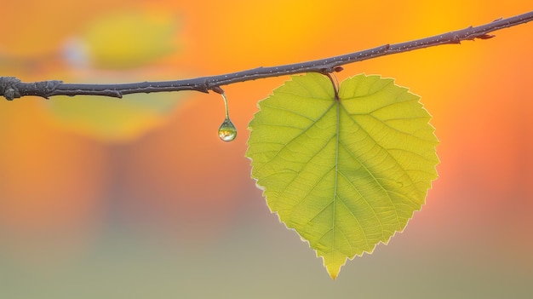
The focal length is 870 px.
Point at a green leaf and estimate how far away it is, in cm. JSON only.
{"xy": [343, 162], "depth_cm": 27.8}
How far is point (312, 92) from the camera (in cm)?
27.2
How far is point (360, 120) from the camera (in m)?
0.277
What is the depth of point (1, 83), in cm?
26.2
